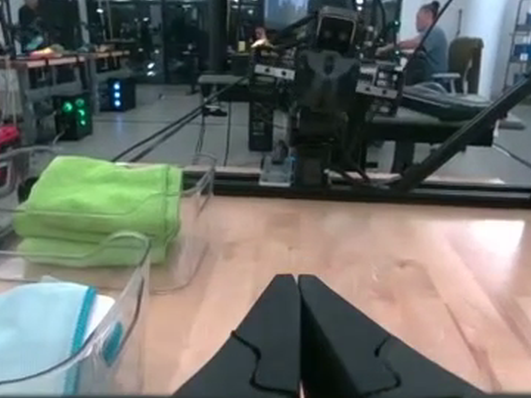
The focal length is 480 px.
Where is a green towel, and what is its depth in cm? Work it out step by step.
Pixel: (109, 198)
Edges: (30, 196), (178, 205)
Apparent span = √((178 − 30)² + (205 − 196)²) = 148 px
Actual span ≈ 15.7 cm
Depth = focal length × actual span ÷ apparent span = 480 × 15.7 ÷ 148 = 50.9 cm
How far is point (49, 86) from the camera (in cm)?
436.0
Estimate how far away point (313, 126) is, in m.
0.723
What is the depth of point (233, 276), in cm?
51.3
